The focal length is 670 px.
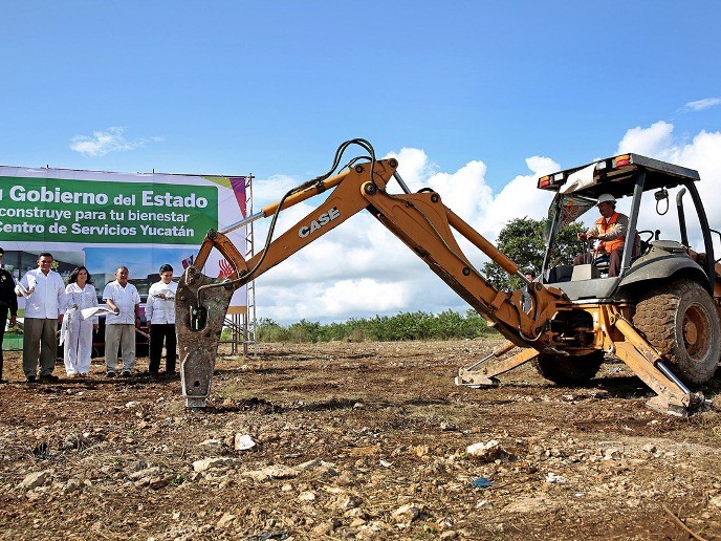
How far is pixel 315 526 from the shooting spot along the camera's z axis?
2.84m

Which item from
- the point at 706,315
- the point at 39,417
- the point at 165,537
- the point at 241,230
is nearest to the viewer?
the point at 165,537

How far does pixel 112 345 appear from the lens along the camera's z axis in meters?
10.2

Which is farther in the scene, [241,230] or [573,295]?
[241,230]

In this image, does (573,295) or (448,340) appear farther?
(448,340)

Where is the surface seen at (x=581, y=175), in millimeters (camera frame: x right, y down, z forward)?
(2436, -1047, 7302)

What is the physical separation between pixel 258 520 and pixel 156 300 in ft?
25.0

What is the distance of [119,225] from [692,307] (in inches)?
460

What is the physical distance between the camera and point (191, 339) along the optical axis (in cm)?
560

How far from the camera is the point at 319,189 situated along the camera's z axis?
6.14 m

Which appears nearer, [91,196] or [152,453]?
[152,453]

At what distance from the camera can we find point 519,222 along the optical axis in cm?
2152

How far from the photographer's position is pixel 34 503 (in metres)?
3.26

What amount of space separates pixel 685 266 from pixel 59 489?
19.2 ft

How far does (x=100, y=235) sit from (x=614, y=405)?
38.3 ft

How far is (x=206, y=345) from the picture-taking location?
5.66 m

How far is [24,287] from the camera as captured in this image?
9.14 m

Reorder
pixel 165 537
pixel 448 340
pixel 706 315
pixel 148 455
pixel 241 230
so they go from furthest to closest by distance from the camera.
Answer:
pixel 448 340 → pixel 241 230 → pixel 706 315 → pixel 148 455 → pixel 165 537

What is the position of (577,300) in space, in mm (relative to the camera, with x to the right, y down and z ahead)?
(2309, 317, 7023)

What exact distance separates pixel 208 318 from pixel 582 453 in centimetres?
318

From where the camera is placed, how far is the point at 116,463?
3887 mm

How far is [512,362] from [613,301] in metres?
1.47

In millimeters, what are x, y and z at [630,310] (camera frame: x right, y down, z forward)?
(2747, 410, 6723)
